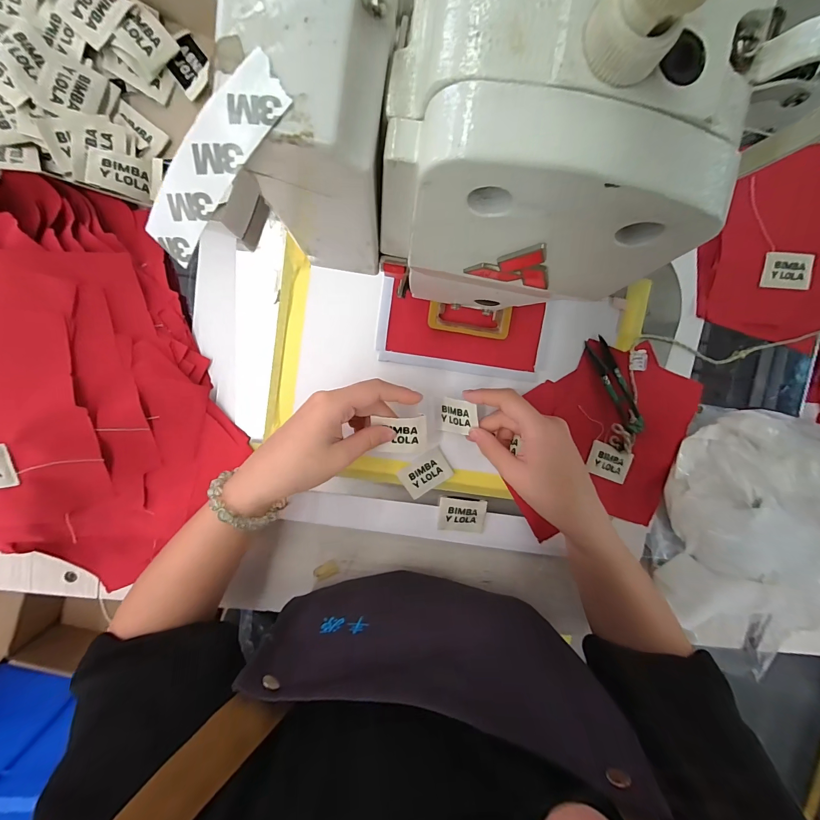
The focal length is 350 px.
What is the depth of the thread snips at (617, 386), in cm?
35.9
